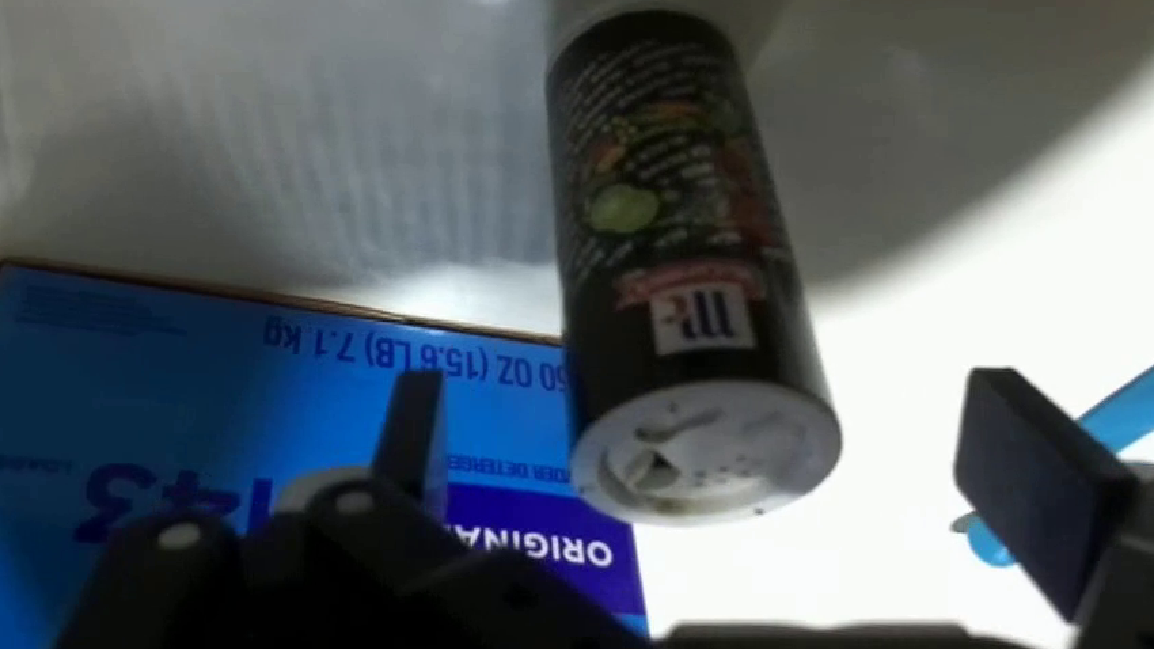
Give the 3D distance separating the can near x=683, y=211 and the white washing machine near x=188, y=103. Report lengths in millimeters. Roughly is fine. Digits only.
111
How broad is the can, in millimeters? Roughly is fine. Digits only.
37
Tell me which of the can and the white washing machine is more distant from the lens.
white washing machine
